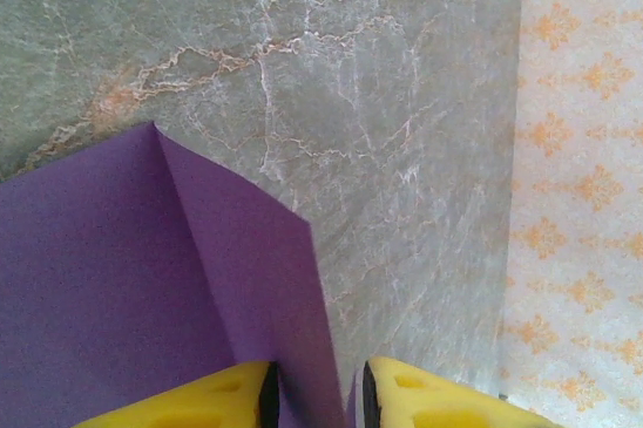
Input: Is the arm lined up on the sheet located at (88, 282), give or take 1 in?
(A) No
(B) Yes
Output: A
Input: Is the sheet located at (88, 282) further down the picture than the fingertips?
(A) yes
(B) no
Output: B
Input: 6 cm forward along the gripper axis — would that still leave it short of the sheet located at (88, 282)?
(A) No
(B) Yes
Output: A
